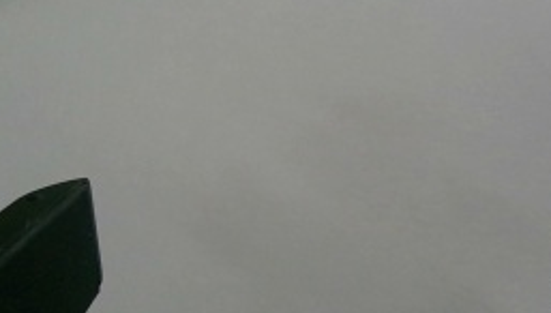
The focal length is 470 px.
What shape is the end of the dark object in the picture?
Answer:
It is angular and wedge-like, with a sloping top that comes to a corner.
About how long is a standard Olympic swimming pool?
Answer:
50 metres
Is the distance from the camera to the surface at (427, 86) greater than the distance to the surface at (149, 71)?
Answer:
No.
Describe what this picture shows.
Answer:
A plain, pale grey surface fills the view, with a dark, angular gripper finger poking in at the lower left.
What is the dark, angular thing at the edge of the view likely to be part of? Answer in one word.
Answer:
Gripper
